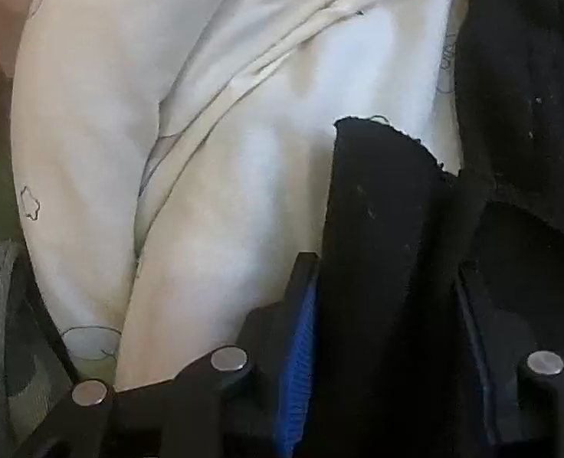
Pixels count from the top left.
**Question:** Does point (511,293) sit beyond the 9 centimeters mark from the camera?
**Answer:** yes

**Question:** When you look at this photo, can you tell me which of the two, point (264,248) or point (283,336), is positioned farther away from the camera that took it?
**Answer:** point (264,248)

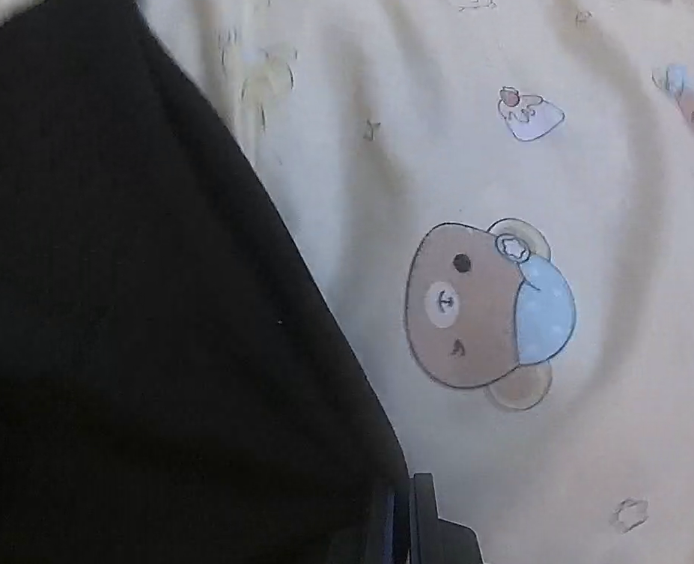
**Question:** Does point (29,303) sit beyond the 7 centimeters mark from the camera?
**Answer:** yes

